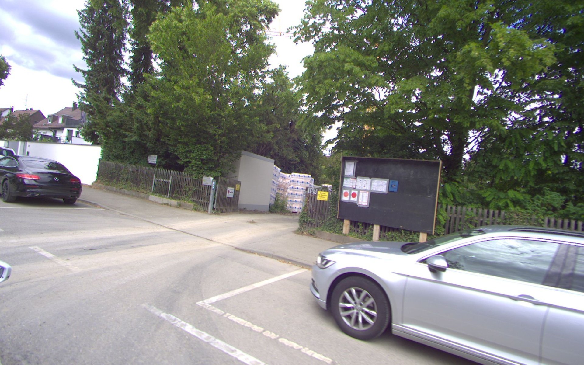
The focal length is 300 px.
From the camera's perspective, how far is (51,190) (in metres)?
9.05

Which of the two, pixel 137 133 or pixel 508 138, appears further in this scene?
pixel 137 133

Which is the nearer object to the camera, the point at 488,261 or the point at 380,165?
the point at 488,261

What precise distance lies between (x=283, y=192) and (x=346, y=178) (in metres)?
13.2

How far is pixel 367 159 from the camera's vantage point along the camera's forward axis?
27.0ft

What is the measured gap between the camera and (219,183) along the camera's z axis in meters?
11.7

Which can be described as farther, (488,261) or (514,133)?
(514,133)

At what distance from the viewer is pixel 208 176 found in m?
11.7

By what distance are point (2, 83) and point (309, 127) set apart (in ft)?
65.9

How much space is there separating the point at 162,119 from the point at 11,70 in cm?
1387

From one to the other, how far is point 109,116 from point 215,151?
6.01 metres

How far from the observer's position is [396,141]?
29.6 ft

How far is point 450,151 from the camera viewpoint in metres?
10.4

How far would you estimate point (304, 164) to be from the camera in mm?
30420

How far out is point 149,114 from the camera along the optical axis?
12.4 metres

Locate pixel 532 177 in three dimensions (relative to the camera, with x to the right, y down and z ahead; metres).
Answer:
(5.48, -0.28, 6.88)

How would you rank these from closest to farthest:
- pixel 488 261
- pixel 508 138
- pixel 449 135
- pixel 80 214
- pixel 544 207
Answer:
pixel 488 261 → pixel 544 207 → pixel 508 138 → pixel 80 214 → pixel 449 135

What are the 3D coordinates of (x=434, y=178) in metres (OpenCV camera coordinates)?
(3.44, -0.29, 7.33)

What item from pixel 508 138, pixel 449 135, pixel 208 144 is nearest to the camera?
pixel 508 138

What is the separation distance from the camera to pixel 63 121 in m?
52.0

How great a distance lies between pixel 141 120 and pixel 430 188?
38.8ft

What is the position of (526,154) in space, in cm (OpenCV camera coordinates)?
(556, -82, 716)

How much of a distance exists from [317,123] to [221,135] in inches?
180
